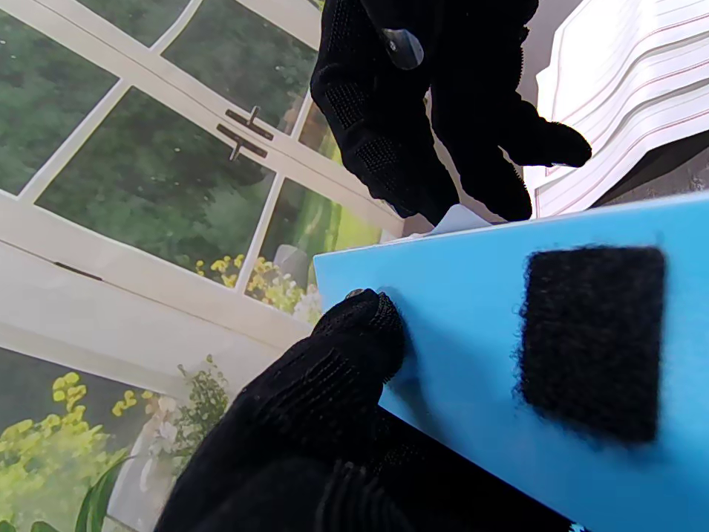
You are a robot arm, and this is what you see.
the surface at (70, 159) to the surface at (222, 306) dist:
8 inches.
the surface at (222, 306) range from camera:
18 inches.
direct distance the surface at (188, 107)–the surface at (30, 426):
16 inches.
